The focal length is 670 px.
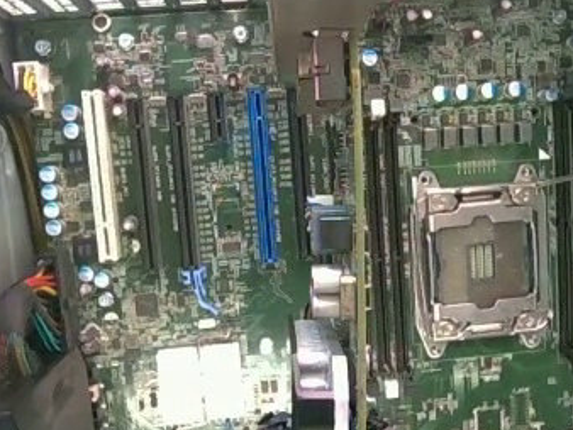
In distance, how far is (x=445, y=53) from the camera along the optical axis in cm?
35.6

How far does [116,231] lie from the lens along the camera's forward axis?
0.341 metres

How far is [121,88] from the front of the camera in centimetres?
34.5

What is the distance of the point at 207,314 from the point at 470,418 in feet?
0.526

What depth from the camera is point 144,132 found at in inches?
13.48

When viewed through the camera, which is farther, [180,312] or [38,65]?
[180,312]

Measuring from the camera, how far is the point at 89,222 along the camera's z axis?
347 millimetres

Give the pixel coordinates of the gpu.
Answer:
(324, 390)

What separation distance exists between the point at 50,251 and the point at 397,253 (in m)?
0.182

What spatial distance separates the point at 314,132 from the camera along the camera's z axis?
0.353 metres

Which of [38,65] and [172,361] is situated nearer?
[38,65]

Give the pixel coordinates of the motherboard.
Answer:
(483, 390)

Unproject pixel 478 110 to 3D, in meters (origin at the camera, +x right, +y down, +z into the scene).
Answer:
(0.103, -0.056, 0.358)

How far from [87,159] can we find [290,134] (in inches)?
4.16

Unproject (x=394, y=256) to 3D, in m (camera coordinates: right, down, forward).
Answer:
(0.058, 0.023, 0.360)

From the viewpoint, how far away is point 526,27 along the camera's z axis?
0.357m

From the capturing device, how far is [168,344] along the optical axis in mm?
356

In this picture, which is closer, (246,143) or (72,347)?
(72,347)

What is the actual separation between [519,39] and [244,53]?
0.481 ft
